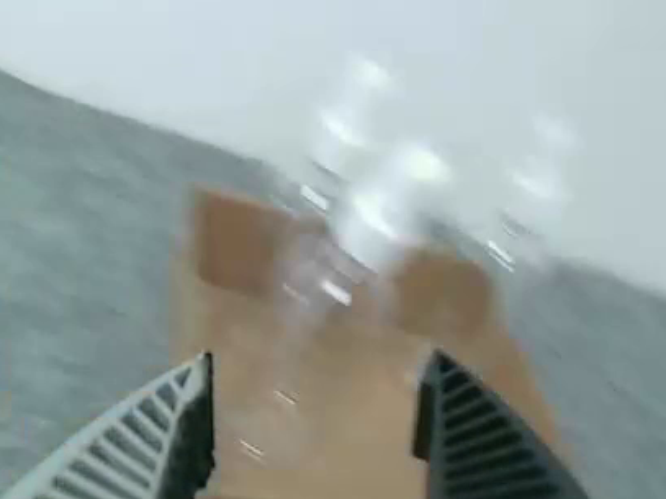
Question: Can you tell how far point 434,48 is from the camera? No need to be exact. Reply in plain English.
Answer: The distance between the lens and point 434,48 is 0.46 m.

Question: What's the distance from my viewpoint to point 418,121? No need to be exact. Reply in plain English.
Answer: The photo places point 418,121 at a depth of 0.49 m.

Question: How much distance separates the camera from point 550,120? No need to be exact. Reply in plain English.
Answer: From where the picture was taken, point 550,120 is about 0.48 m away.

